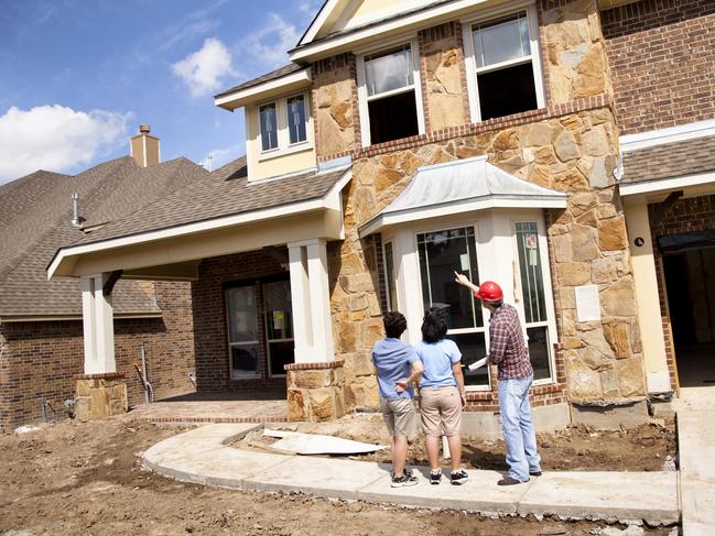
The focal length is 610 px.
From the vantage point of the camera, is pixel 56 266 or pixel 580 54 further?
pixel 56 266

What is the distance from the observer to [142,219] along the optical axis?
1160 centimetres

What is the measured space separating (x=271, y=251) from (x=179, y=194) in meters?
3.88

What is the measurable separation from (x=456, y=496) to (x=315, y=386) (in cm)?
425

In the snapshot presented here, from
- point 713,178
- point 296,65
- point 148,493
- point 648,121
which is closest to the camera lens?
point 148,493

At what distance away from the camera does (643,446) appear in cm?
695

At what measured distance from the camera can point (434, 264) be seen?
8.46 metres

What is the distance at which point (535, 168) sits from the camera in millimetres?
8555

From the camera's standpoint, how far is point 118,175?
2197cm

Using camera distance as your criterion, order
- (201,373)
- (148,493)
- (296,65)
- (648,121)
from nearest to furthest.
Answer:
(148,493) → (648,121) → (296,65) → (201,373)

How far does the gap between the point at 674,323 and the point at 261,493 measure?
15.2 metres

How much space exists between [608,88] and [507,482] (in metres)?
6.04

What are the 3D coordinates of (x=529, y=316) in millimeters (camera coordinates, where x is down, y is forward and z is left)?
(654, 8172, -2319)

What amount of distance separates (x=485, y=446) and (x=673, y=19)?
6893mm

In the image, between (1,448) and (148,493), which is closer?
(148,493)

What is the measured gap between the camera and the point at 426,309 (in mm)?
8492

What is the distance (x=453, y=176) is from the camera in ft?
29.0

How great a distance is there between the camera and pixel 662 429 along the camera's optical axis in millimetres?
7477

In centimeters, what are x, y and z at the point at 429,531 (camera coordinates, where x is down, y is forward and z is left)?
(203, 468, -55)

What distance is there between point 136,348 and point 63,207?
594cm

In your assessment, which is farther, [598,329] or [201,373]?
[201,373]

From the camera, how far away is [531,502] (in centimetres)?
481

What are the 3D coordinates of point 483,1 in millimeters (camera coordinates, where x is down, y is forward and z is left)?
(-3861, 8773, -1819)
